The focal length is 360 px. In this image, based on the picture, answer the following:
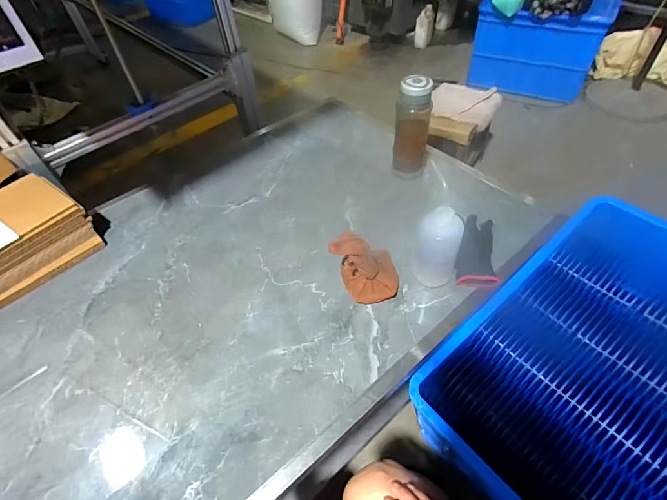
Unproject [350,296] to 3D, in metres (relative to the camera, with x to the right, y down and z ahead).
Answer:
(0.032, 0.086, 0.679)

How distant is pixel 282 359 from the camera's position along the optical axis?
0.61m

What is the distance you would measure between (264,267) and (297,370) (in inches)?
9.07

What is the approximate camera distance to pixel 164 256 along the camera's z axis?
779 millimetres

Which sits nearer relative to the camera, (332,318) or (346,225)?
(332,318)

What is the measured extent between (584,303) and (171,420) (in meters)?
0.79

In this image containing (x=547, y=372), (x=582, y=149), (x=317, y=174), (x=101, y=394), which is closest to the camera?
(x=101, y=394)

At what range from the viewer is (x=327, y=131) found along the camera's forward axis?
1053mm

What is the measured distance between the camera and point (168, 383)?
59.6 cm

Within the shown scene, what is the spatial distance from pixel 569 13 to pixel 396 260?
6.020 ft

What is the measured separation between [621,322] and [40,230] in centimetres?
115.2

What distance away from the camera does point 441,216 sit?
0.59 meters

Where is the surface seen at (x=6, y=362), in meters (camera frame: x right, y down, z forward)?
(-0.580, 0.200, 0.646)

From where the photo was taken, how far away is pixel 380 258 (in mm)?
681

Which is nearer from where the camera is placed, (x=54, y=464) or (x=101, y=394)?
(x=54, y=464)

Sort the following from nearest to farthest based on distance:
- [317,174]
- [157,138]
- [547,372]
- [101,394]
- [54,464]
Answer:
[54,464], [101,394], [547,372], [317,174], [157,138]

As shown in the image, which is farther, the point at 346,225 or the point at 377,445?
the point at 377,445

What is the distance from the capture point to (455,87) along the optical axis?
1.52 meters

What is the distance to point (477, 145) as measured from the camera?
5.321 ft

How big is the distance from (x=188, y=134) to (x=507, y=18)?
5.799ft

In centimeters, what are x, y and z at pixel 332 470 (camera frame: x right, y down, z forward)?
(-0.2, 47.7, 78.8)

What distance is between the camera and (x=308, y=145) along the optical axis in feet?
3.31

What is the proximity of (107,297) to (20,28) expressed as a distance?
52.5 cm
